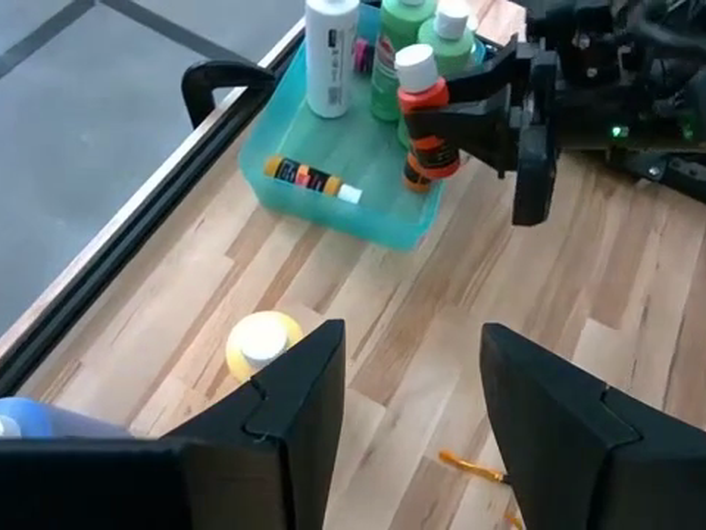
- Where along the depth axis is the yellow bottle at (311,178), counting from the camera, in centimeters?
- 44.5 centimeters
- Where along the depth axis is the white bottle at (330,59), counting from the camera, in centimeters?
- 46.4 centimeters
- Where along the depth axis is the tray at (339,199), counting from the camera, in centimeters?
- 42.5 centimeters
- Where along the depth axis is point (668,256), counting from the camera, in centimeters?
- 49.4 centimeters
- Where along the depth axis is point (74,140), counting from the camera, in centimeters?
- 152.8 centimeters
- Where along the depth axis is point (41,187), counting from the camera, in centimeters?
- 145.3 centimeters
